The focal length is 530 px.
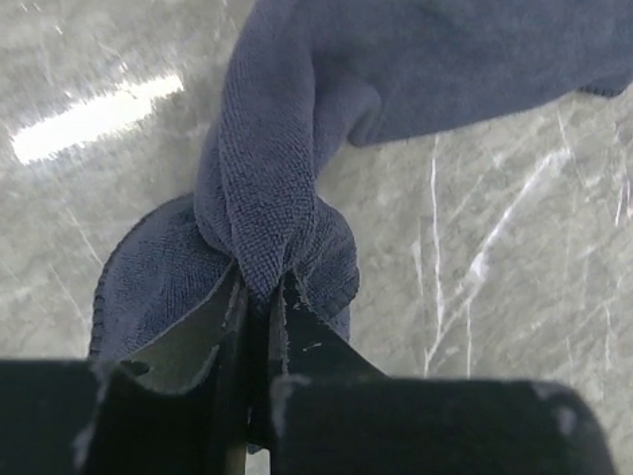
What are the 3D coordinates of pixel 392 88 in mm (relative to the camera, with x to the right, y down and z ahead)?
(40, -80, 279)

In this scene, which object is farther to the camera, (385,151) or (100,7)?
(385,151)

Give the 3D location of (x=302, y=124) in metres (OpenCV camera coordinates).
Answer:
(-0.004, -0.034, 0.156)

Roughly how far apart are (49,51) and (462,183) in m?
0.236

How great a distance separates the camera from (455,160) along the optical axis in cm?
31.2

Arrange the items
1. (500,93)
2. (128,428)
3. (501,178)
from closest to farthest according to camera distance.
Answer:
(128,428), (500,93), (501,178)

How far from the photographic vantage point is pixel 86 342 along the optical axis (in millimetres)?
283

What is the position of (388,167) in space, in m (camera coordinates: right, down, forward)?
(0.041, -0.040, 0.303)

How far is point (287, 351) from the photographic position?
85 mm

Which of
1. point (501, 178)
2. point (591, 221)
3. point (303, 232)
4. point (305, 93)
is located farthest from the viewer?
point (591, 221)

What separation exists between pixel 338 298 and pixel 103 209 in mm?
160

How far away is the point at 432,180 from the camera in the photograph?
312mm

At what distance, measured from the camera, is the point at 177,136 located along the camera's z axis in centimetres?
27.0

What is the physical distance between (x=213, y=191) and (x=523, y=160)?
0.239 metres

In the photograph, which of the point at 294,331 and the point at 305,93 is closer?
the point at 294,331

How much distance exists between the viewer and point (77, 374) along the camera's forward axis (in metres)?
0.036

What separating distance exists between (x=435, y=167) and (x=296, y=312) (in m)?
0.225

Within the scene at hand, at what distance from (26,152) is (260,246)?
7.29 inches

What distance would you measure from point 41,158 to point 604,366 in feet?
1.243

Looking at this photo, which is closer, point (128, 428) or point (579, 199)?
point (128, 428)

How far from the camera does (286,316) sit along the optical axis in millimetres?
103

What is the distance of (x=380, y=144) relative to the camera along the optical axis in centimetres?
29.8

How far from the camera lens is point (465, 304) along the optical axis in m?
0.336
